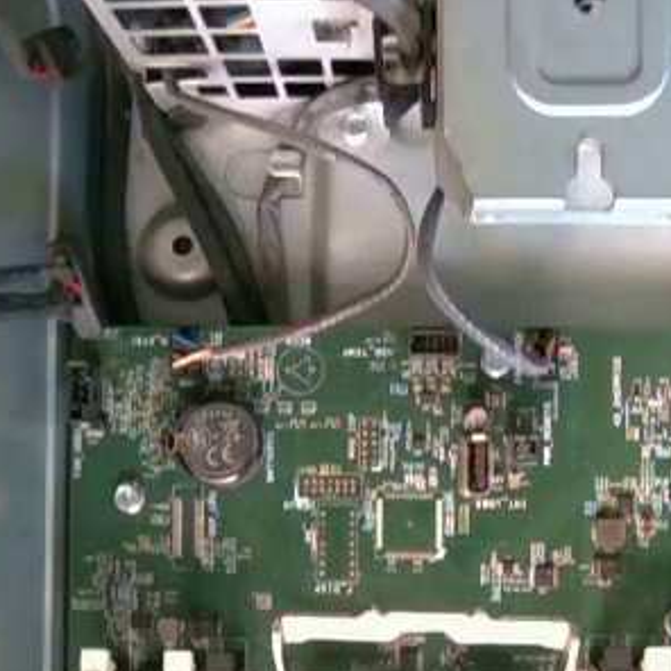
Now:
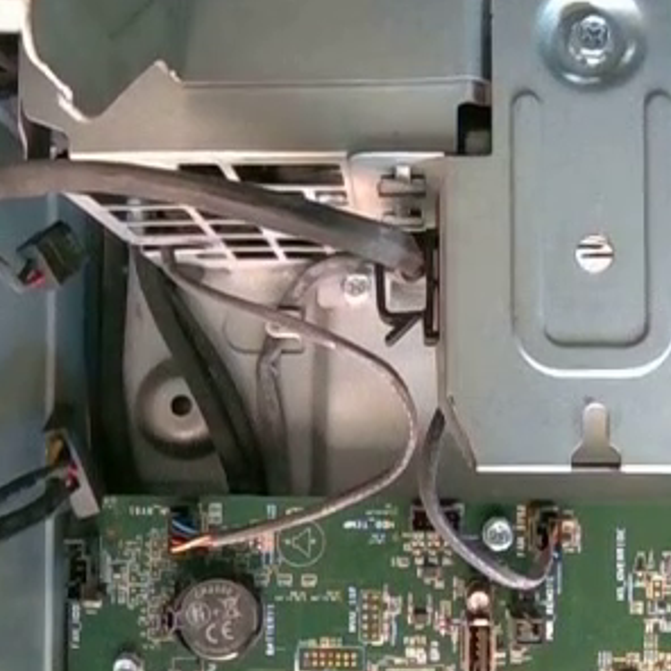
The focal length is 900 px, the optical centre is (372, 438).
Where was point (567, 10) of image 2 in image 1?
out of view
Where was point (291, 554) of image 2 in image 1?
[291, 382]
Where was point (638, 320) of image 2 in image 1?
[631, 59]
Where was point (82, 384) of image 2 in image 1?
[85, 227]
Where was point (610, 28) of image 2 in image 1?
out of view
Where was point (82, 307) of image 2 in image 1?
[85, 148]
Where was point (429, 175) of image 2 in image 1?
out of view
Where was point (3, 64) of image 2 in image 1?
out of view
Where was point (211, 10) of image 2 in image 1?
out of view
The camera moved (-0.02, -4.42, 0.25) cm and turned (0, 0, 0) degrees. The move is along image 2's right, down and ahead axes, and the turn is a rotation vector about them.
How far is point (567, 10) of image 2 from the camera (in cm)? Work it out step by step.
In image 1: out of view, so can't triangulate
Depth by eye ~ 14.8 cm
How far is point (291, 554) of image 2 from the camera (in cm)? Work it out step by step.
In image 1: (291, 382)
Lens distortion: small
Without the rotation = (291, 382) rotated by (0, 0, 0) degrees = (291, 382)
Parallax in y = 382 - 554 = -172 px
Pixels from centre = 382 - 438 = -56 px
Depth = (focal length * move down - pixels from centre * move ahead) / parallax = (900 * (-4.42) - (-56) * 0.25) / (-172) = (-3978 - (-14)) / (-172) = -3964 / (-172) = 23.0 cm
